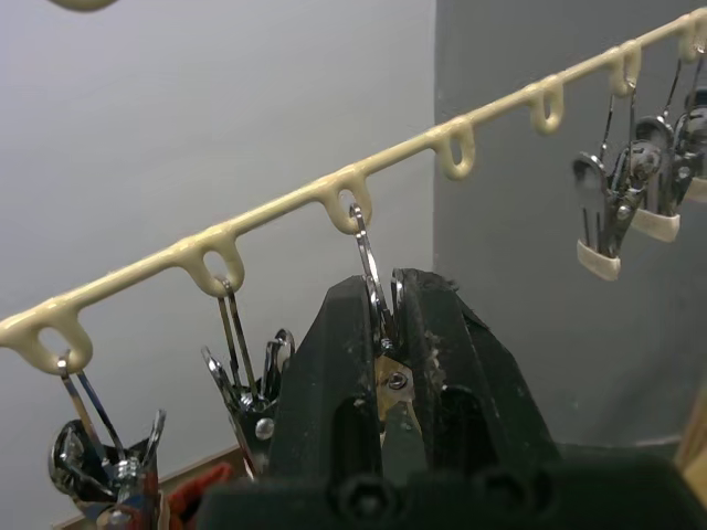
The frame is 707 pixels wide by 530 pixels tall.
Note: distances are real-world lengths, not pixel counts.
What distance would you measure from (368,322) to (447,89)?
2.966 feet

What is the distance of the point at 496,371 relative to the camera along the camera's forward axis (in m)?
0.068

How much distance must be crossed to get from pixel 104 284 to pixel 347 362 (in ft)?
0.247

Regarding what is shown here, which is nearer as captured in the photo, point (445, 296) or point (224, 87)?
point (445, 296)

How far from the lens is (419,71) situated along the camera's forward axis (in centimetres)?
88.7

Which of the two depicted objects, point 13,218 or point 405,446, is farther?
point 13,218

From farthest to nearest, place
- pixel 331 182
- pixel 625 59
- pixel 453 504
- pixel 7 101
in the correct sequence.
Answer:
pixel 7 101 > pixel 625 59 > pixel 331 182 > pixel 453 504

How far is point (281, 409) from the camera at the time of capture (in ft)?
0.214

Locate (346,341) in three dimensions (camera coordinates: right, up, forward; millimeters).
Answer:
(-2, -14, 74)

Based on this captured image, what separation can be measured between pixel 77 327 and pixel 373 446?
0.087m

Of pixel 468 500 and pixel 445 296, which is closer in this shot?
pixel 468 500

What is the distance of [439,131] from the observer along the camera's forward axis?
0.144 metres

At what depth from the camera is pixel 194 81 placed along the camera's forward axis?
2.299ft

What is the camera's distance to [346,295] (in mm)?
88

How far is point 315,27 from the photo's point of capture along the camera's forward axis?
29.70 inches

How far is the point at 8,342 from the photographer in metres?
0.103

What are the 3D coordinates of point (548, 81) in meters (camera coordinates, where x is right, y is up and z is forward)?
(0.068, 0.065, 0.158)

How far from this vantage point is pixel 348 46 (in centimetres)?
79.6

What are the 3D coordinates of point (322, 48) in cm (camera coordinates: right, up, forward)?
(-6.9, 37.6, 77.3)

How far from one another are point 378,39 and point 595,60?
0.737 metres

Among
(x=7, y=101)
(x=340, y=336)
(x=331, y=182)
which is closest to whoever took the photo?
(x=340, y=336)

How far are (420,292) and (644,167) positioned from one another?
115 mm

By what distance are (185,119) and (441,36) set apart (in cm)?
51.5
